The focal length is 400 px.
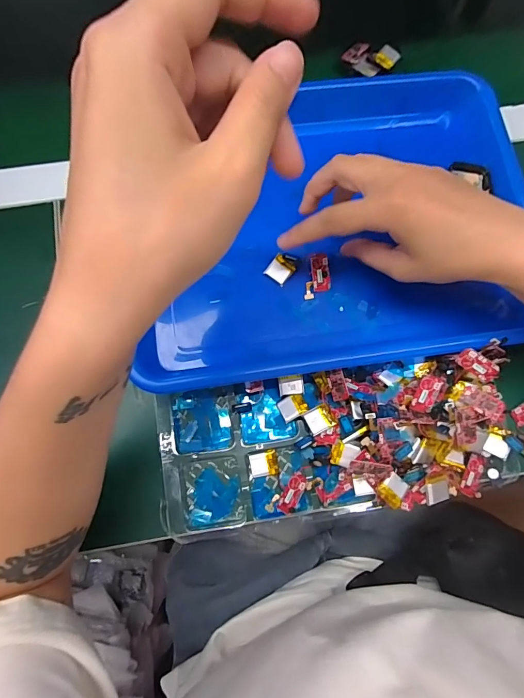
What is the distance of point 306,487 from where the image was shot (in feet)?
0.949

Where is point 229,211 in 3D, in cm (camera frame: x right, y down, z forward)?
(-1.0, -4.4, 12.9)

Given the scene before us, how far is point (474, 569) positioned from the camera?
1.168 ft

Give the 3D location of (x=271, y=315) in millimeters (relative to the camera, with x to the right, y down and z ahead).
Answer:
(7, -26, 316)

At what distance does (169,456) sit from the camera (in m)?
0.293

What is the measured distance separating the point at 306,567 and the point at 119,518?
8.15 inches

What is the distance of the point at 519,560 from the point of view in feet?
1.133

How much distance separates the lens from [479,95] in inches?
13.51

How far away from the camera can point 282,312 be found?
316 mm

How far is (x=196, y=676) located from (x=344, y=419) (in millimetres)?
284

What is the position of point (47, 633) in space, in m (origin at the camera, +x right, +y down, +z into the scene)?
(-0.108, 0.144, 0.198)

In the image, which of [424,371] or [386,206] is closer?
[386,206]

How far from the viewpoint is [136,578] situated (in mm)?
756

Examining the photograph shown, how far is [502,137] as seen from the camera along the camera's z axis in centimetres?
33.1

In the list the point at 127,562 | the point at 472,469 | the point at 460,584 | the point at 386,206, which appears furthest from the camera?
the point at 127,562

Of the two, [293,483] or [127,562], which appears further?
[127,562]

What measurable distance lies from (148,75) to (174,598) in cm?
46.1

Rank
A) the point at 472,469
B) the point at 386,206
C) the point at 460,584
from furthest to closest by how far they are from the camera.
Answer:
the point at 460,584, the point at 472,469, the point at 386,206

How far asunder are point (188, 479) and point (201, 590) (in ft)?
0.584

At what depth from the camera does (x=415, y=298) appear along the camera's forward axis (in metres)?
0.315

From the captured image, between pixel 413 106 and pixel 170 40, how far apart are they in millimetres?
321

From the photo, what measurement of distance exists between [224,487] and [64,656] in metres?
0.133

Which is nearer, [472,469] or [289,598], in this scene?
[472,469]
